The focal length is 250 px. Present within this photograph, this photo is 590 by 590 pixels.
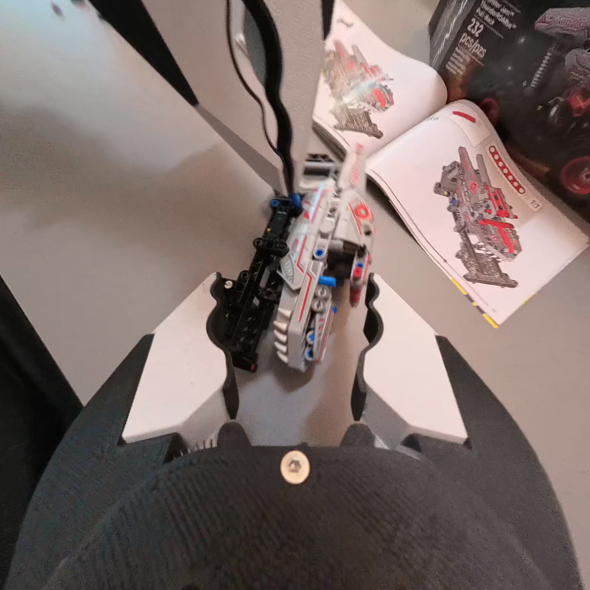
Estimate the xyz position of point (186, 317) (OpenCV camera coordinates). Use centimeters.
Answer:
(-4.2, 0.9, 9.5)

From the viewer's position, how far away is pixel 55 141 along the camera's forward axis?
0.239 metres

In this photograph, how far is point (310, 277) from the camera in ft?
0.469

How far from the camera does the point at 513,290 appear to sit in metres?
0.219

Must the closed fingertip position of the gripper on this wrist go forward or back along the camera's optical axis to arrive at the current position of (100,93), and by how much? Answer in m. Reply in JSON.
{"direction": "forward", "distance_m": 0.098}

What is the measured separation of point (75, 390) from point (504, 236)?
0.391 metres

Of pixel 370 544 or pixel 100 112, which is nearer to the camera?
pixel 370 544

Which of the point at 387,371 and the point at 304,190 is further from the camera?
the point at 304,190

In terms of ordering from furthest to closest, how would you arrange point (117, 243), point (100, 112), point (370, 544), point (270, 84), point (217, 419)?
point (100, 112) → point (117, 243) → point (270, 84) → point (217, 419) → point (370, 544)

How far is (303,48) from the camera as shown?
0.318ft

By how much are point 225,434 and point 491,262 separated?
0.861 ft

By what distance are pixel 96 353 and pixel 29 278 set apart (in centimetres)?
9.1

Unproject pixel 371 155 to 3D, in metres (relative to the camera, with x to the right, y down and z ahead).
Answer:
(0.075, -0.136, 0.242)

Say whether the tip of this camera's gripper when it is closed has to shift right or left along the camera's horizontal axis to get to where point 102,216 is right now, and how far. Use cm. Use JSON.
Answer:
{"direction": "left", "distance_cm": 17.5}

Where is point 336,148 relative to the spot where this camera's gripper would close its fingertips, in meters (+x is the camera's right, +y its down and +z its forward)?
(0.041, -0.130, 0.091)

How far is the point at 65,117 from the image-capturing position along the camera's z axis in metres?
0.244

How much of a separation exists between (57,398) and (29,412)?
0.016 m

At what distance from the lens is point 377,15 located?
0.914 ft

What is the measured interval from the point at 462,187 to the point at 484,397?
0.233m

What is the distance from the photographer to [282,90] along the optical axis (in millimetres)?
103

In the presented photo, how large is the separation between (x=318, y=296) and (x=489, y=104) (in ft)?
0.843

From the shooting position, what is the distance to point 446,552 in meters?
0.040

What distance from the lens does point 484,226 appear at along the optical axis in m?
0.230

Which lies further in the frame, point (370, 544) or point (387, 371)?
point (387, 371)

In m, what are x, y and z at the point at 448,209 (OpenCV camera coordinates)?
(0.142, -0.079, 0.229)

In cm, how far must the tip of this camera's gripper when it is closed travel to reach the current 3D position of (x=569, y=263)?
26.0

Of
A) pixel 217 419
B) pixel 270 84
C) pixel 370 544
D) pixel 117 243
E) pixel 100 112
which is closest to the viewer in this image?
pixel 370 544
